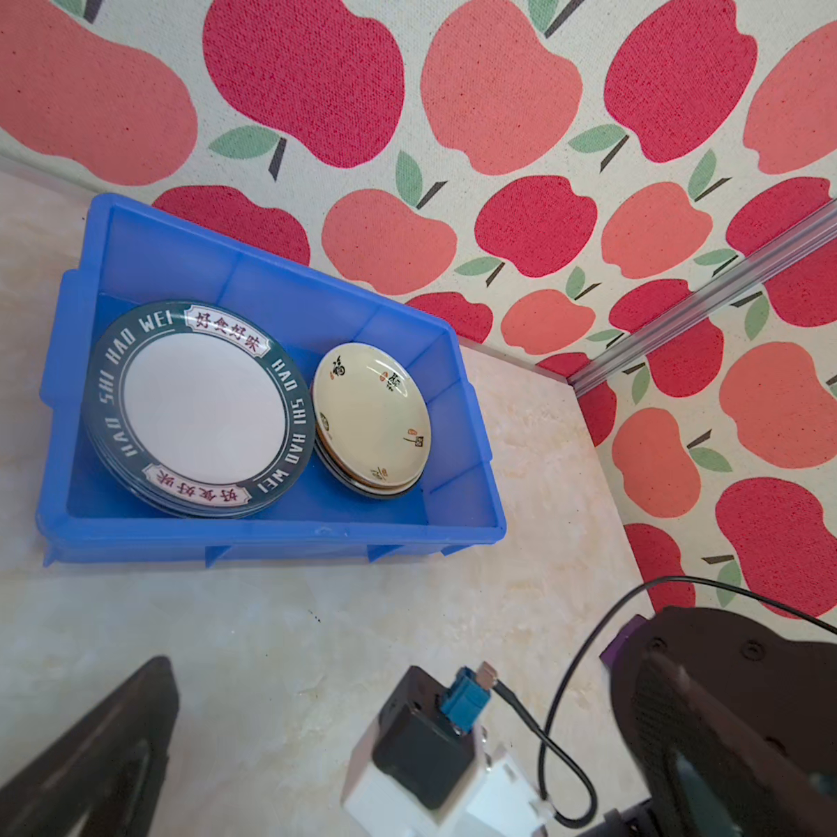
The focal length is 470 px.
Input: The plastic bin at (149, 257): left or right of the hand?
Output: left
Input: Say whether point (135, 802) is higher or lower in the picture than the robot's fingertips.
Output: lower
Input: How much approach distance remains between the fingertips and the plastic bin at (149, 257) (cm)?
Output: 33.4 cm
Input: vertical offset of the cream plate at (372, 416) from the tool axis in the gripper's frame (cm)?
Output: 14.8 cm down
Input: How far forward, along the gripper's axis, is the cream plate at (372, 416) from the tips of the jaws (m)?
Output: 0.391 m
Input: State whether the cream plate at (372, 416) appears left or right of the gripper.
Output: left
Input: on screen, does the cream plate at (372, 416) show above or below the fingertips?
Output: above
